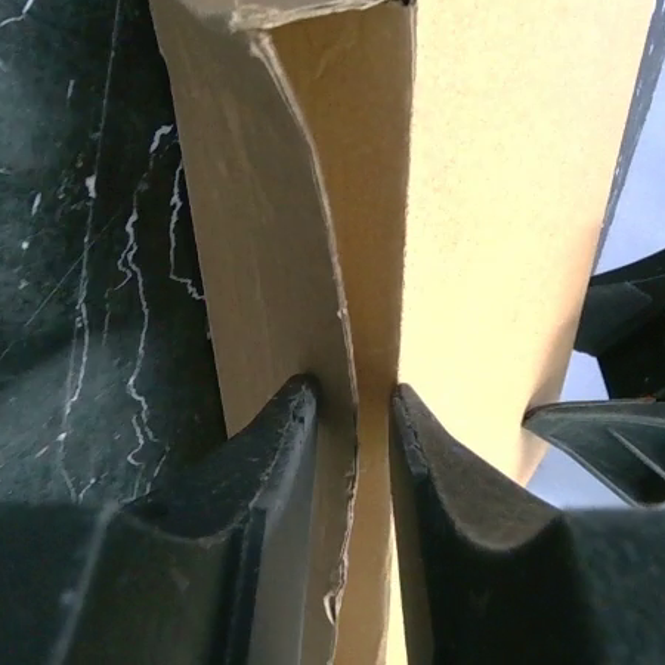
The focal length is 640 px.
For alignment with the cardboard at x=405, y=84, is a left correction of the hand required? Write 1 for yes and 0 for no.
0
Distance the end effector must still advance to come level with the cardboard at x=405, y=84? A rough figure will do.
That'd be 2 cm.
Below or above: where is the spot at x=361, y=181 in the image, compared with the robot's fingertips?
In the image, the spot at x=361, y=181 is above the robot's fingertips.
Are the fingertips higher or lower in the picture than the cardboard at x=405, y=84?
The fingertips are lower in the picture.
